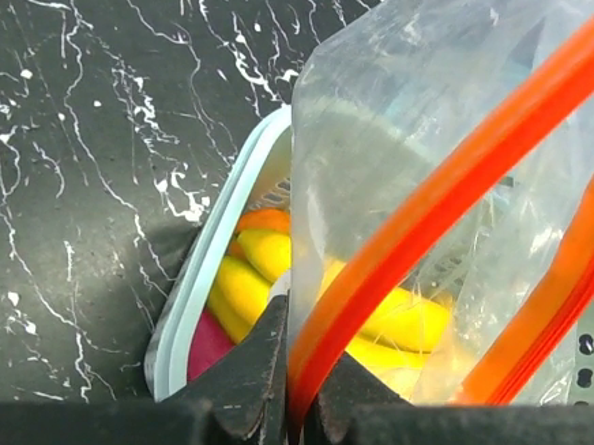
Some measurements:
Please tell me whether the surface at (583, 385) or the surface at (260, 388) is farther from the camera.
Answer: surface at (583, 385)
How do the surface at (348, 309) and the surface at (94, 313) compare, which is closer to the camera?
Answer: surface at (348, 309)
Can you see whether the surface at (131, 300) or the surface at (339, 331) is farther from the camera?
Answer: surface at (131, 300)
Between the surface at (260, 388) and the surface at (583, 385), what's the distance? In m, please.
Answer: 0.340
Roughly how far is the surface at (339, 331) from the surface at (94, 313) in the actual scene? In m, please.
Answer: 0.307
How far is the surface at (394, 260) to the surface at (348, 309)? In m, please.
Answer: 0.011
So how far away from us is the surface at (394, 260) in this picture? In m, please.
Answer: 0.082
